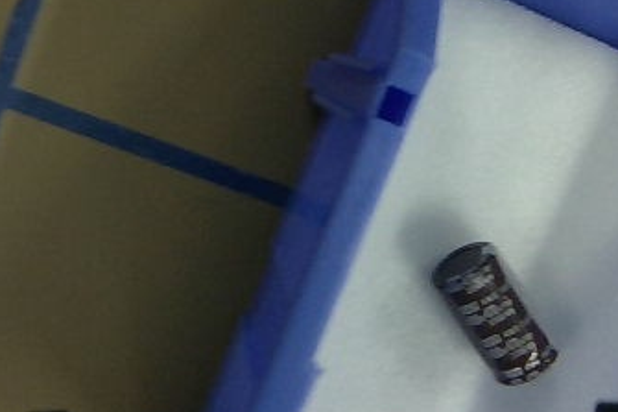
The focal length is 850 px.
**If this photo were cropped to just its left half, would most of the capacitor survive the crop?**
no

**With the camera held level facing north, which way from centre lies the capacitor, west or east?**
east

